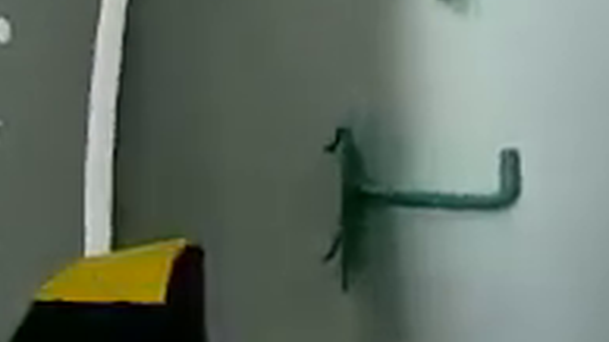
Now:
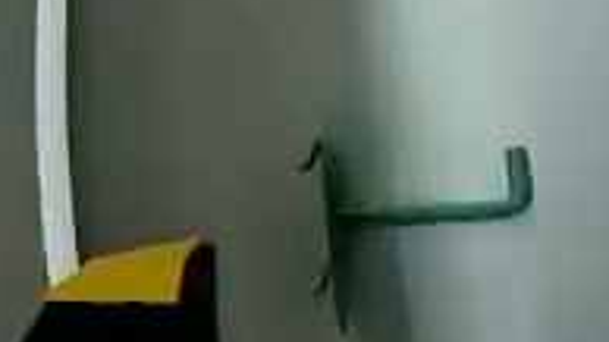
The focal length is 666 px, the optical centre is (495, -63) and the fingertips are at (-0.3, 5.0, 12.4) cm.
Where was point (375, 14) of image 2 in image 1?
[399, 31]
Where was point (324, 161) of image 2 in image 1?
[345, 145]
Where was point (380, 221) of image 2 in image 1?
[390, 200]
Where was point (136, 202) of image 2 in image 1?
[173, 178]
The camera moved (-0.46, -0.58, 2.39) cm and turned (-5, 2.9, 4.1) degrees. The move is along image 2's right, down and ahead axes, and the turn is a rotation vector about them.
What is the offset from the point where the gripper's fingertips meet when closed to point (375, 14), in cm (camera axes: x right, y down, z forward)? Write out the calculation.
Same point in image 1: (399, 31)
Lens distortion: small
With the camera's turn undone = (399, 31) rotated by (5, -2.9, -4.1) degrees = (370, -19)
Parallax in y = -19 - 14 = -33 px
Pixels from centre = -19 - (-63) = 44 px
Depth = (focal length * move down - pixels from centre * move ahead) / parallax = (666 * (-0.58) - 44 * 2.39) / (-33) = (-386.28 - 105.16) / (-33) = -491.44 / (-33) = 14.9 cm
Right of the camera = (x - centre x) * depth / focal length = (375 - 495) * 14.9 / 666 = -2.7 cm
Down from the camera = (y - centre y) * depth / focal length = (14 - (-63)) * 14.9 / 666 = 1.7 cm
Offset = (right, down, depth) - fingertips = (-2.7, 1.7, 14.9) - (-0.3, 5.0, 12.4) = (-2.4, -3.3, 2.5) cm
Would the fingertips close on that exact spot? no
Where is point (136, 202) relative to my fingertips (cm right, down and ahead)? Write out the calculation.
Same point in image 1: (173, 178)
Lens distortion: too large to triangulate
Estimated depth ~ 13.4 cm
Right of the camera ~ -8.6 cm
Down from the camera ~ 6.4 cm
Offset = (right, down, depth) - fingertips = (-8.6, 6.4, 13.4) - (-0.3, 5.0, 12.4) = (-8.3, 1.4, 1.0) cm
Would the fingertips close on that exact spot? no
